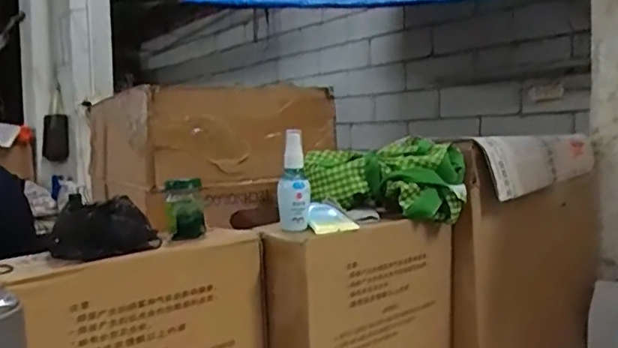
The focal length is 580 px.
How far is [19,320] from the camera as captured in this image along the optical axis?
1.342 feet

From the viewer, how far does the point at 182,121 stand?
0.849 metres

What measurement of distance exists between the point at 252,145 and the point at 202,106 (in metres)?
0.103

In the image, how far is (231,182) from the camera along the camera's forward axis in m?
0.919

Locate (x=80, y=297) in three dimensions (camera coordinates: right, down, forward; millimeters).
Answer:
(-212, 115, 537)

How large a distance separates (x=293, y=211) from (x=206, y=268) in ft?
0.424

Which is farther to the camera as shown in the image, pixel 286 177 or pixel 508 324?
pixel 508 324

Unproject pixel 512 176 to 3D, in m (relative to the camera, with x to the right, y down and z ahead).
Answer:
(0.289, 0.004, 0.822)

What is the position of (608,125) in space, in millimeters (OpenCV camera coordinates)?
(519, -84, 1001)

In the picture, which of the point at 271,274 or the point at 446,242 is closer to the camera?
the point at 271,274

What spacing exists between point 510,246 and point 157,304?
498 millimetres

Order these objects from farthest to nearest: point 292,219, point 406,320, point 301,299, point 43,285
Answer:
1. point 406,320
2. point 292,219
3. point 301,299
4. point 43,285

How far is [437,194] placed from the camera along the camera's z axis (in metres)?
0.758

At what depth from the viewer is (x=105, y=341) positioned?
0.560 m

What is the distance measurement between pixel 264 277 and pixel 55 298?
0.236 meters

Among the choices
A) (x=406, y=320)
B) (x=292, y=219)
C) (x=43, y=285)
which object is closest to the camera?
(x=43, y=285)

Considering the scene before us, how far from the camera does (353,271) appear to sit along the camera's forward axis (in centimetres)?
69.0

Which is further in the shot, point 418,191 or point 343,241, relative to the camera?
point 418,191

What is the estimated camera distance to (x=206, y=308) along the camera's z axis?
0.637 m

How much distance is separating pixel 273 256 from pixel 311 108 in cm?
35.0

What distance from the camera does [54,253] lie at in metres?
0.590

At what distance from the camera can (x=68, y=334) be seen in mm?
530

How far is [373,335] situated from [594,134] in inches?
23.19
